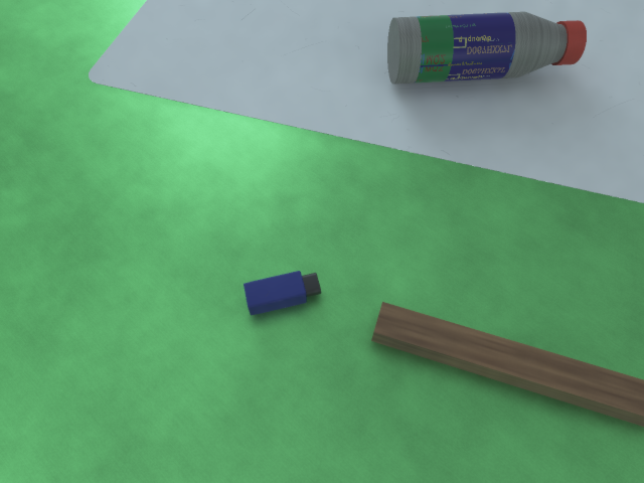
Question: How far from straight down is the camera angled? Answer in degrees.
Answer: 30

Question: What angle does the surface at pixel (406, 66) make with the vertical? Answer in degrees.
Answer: 10

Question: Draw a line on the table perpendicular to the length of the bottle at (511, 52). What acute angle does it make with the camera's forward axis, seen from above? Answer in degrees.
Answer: 4

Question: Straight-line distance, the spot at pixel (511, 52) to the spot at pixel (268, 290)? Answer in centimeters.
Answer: 23.4

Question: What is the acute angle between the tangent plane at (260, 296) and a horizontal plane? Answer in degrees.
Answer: 0

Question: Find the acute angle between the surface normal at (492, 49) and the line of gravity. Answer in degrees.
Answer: 57

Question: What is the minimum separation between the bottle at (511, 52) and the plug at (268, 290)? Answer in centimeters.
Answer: 16.0

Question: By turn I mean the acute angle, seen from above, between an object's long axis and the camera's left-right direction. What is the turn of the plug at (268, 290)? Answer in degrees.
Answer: 14

